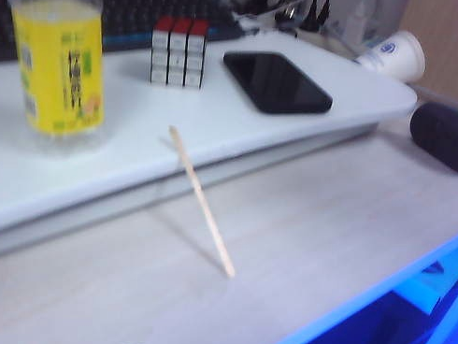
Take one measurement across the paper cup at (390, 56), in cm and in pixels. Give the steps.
Real size ≈ 6.5 cm
Opposite edges: (381, 42), (406, 81)
Apparent size = √((406 − 381)² + (81 − 42)²) = 46 px
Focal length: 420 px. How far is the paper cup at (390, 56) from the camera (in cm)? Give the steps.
Distance from the camera = focal length × real size ÷ apparent size = 420 × 6.5 ÷ 46 = 59.3 cm
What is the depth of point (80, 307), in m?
0.30
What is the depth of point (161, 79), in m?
0.47
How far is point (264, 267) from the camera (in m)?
0.34
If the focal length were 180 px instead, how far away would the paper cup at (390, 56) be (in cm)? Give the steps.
Distance from the camera = focal length × real size ÷ apparent size = 180 × 6.5 ÷ 46 = 25.4 cm
